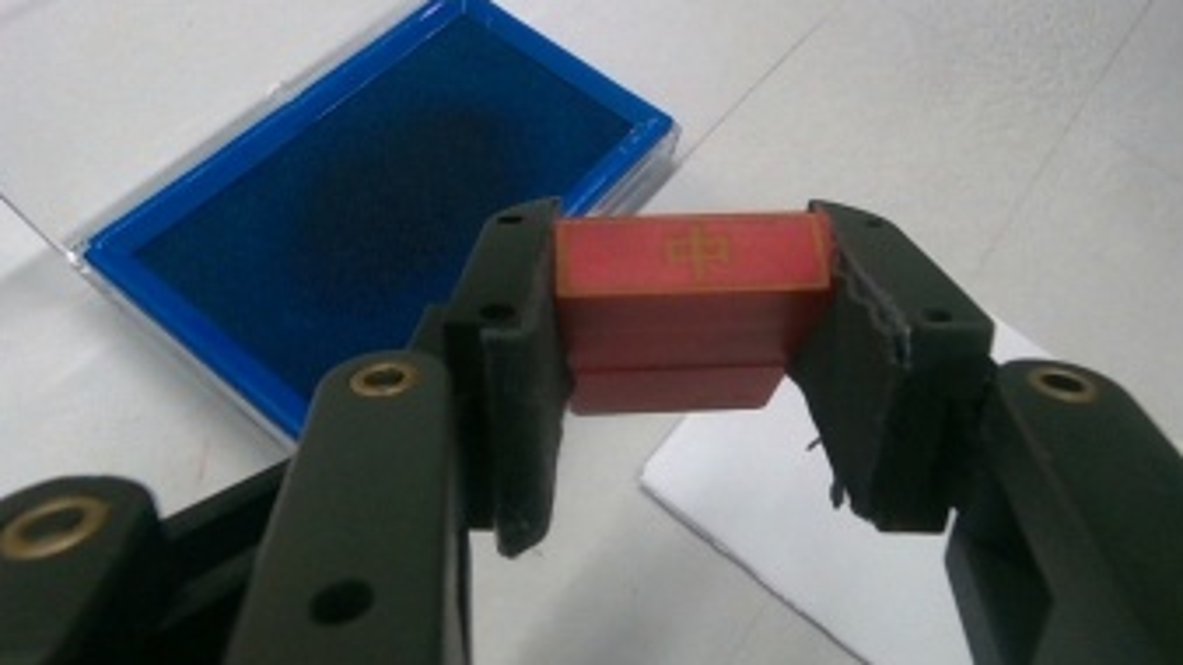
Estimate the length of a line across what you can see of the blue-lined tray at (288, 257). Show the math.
Actual span ≈ 13.1 cm
Edge pixels: (184, 342), (583, 64)
Span in the image = √((583 − 184)² + (342 − 64)²) = 486 px
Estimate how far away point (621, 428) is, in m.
0.19
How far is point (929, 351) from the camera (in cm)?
7.5
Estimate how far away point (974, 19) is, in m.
0.28
